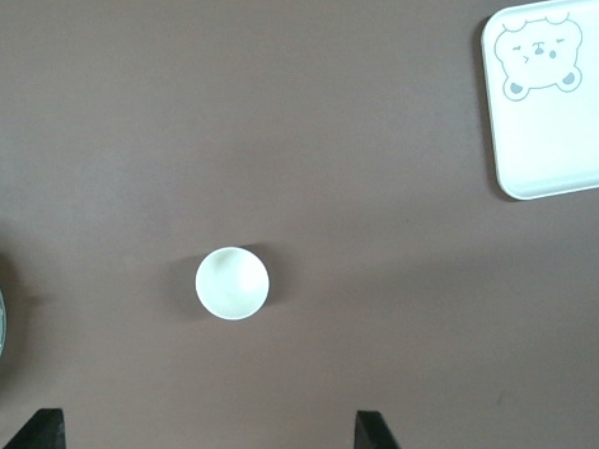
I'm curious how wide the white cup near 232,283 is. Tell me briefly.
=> roughly 82 mm
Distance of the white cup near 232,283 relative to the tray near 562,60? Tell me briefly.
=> About 467 mm, straight-line.
